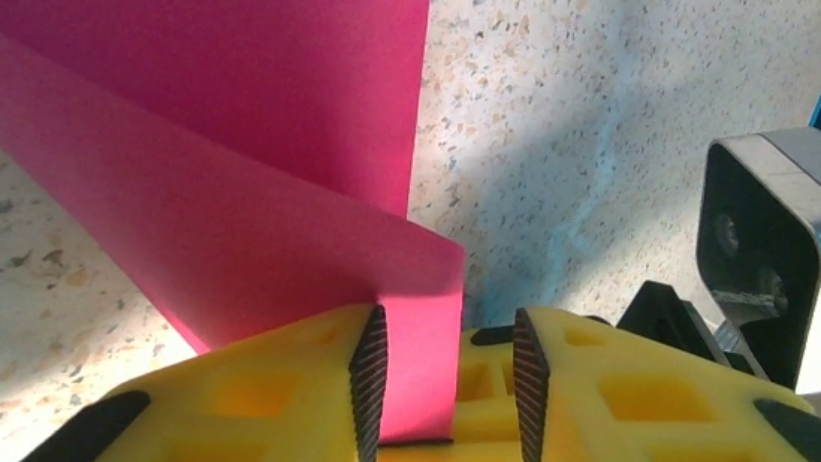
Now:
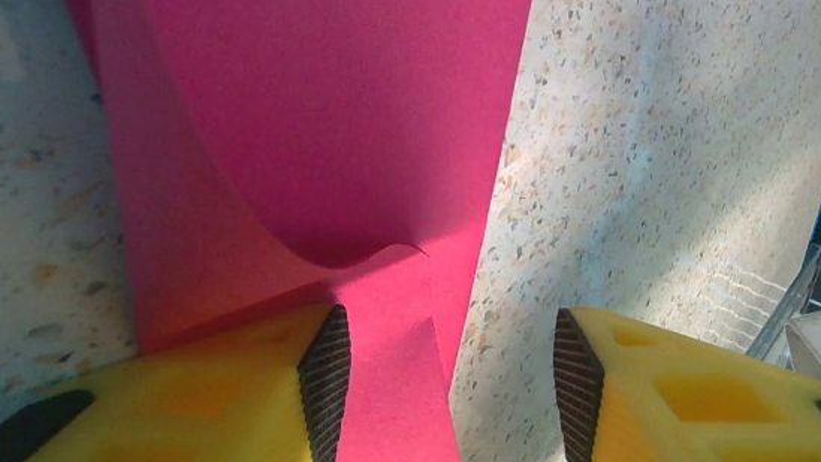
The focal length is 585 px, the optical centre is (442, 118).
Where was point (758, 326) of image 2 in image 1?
hidden
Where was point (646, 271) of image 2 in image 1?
[600, 267]
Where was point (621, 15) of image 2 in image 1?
[604, 43]
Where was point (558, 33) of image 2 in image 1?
[555, 48]
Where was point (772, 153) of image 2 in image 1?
hidden
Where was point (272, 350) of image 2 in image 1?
on the gripper
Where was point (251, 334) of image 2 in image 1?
on the gripper
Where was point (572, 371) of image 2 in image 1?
on the gripper
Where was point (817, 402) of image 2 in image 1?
on the gripper
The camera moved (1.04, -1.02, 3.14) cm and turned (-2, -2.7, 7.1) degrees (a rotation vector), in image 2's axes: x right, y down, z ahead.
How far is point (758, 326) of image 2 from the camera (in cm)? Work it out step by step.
Same point in image 1: hidden, so can't triangulate
Estimated depth ≈ 41.8 cm
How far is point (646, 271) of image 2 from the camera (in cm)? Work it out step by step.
Same point in image 1: (600, 267)
Lens distortion: small
With the camera's turn undone = (600, 267) rotated by (2, 2.7, -7.1) degrees = (645, 225)
Disparity in y = 225 − 271 = -46 px
Pixels from centre = 225 − 118 = 107 px
Depth = (focal length × move down − pixels from centre × move ahead) / disparity = (585 × (-1.02) − 107 × 3.14) / (-46) = (-596.7 − 335.98) / (-46) = -932.68 / (-46) = 20.3 cm
